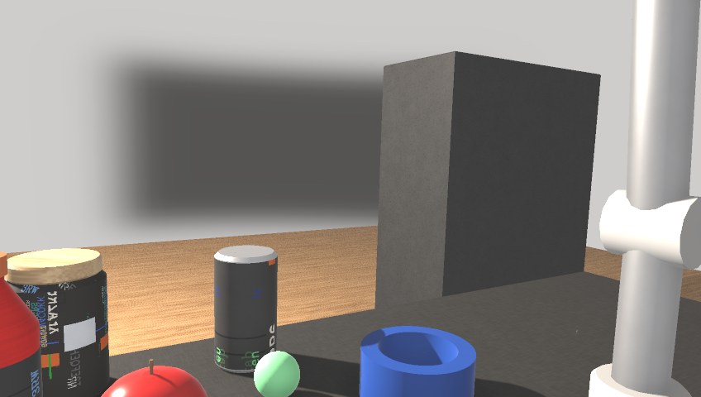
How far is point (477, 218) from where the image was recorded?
1863 mm

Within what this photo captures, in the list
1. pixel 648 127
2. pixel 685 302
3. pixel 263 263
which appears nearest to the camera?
pixel 648 127

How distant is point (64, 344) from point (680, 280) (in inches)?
20.59

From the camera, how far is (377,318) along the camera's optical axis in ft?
2.189

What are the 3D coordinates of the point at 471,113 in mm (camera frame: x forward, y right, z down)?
(1786, 446, -312)

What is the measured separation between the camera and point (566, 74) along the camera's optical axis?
2.031 metres

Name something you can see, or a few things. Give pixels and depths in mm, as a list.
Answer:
- can [245,306]: 489 mm
- jar [67,317]: 411 mm
- ball [277,375]: 435 mm

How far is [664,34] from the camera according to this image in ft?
1.221

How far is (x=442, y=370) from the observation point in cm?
41.7

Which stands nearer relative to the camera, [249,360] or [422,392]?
[422,392]

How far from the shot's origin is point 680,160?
38.6cm

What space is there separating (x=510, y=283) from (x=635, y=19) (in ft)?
5.707

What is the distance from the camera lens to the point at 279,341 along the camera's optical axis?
1.907 feet

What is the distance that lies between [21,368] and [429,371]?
11.75 inches

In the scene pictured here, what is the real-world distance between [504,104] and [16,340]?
1814mm

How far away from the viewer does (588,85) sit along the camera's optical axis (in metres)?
2.113

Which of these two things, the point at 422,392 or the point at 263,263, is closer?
the point at 422,392

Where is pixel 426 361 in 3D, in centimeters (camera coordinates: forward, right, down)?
(50.0, 7.8, 16.8)
